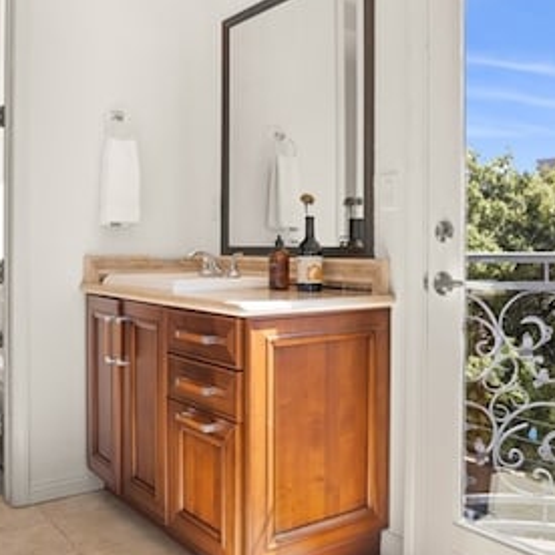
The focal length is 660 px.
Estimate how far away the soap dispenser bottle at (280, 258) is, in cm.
230.9
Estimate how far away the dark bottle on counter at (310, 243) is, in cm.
225.2
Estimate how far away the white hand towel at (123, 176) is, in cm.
274.2
